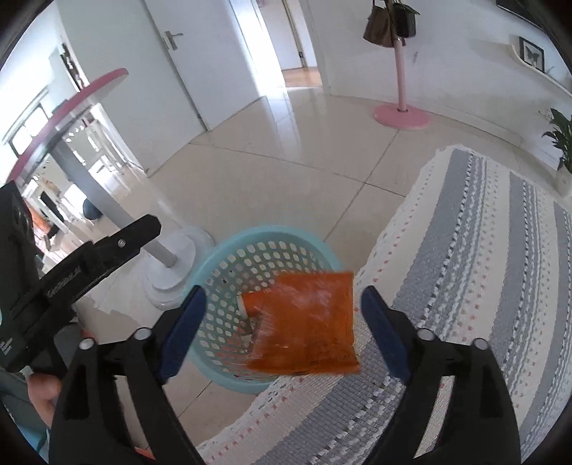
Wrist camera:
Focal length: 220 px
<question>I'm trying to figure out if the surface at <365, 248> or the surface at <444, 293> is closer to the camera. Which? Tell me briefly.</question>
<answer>the surface at <444, 293></answer>
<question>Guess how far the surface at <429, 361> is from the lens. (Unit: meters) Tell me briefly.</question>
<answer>Roughly 0.05 m from the viewpoint.</answer>
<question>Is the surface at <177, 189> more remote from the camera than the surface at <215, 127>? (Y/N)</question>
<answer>N</answer>
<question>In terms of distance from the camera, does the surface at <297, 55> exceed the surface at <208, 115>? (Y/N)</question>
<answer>Y</answer>
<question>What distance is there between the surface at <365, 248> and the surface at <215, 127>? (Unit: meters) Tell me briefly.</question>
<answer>It comes to 1.68 m.</answer>
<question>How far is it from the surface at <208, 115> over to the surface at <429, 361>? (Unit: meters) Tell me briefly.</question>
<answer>Approximately 2.02 m.</answer>
